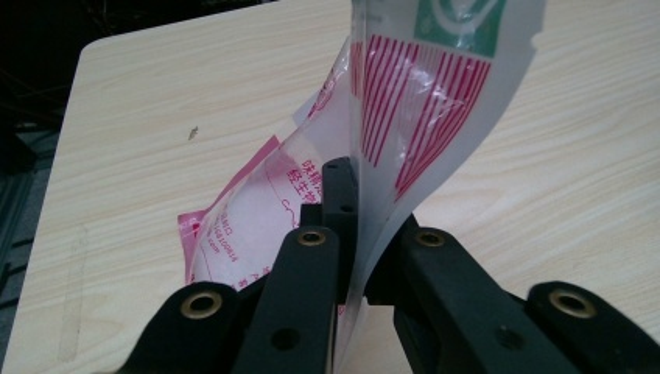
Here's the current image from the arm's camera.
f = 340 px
### Along the viewing direction, how far away is the table at (157, 117) (cm)? Format: JSON
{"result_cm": 29.5}

### camera to the point at (41, 232) distance pls
Answer in cm. Format: JSON
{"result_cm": 22.5}

### I'd like the distance from the camera to the point at (189, 47). Answer in cm. Format: JSON
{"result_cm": 36.9}

### How far would I have to move to get from the point at (41, 232) to the pouch at (405, 117) in a straight line (cm)? Format: JSON
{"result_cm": 26.0}

